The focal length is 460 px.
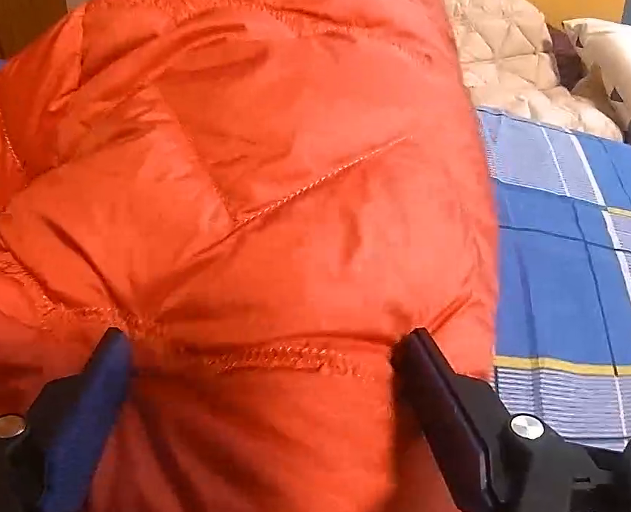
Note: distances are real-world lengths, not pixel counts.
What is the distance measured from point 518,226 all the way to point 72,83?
297mm

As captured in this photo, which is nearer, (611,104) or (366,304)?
(366,304)

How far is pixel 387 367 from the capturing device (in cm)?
11.1

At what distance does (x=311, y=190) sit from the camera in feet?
0.422

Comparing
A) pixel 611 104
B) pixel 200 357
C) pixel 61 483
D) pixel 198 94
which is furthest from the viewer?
pixel 611 104

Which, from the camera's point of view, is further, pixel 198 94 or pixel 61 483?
pixel 198 94

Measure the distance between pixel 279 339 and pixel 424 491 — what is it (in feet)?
0.173

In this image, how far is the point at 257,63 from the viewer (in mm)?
147

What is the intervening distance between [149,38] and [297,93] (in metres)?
0.070

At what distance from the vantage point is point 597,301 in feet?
0.905

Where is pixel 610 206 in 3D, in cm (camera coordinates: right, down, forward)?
(26.5, -3.8, 34.2)

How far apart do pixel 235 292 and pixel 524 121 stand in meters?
0.401

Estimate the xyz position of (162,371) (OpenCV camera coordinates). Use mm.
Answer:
(-41, 32, 116)

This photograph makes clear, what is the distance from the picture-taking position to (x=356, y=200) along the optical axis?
0.423 ft

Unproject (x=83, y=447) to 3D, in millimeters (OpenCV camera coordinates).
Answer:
(-43, 38, 74)

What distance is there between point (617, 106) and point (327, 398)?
2.599ft

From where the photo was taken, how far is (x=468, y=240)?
0.465 feet

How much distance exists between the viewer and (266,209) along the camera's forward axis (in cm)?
12.5

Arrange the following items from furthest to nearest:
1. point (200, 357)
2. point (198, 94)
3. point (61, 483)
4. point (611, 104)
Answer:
point (611, 104), point (198, 94), point (200, 357), point (61, 483)

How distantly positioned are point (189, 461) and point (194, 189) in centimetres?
7.4

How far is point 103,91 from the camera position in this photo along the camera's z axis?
0.484ft

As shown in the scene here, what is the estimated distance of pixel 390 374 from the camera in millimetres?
111

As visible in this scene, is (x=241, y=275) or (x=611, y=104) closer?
(x=241, y=275)
